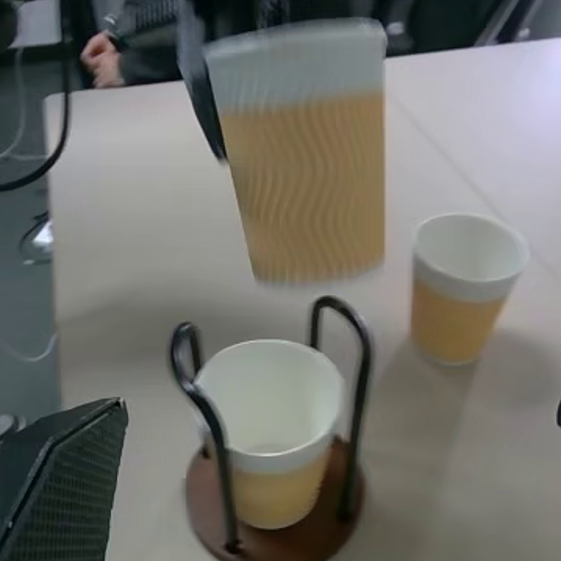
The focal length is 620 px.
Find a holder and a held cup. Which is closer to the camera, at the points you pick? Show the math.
Holder: pixel (274, 552), depth ≈ 33.2 cm
Held cup: pixel (303, 152), depth ≈ 21.2 cm
Comparison: 21.2 < 33.2
Closer to the camera: held cup
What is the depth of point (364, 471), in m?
0.37
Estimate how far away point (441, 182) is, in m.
0.60
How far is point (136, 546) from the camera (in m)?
0.34
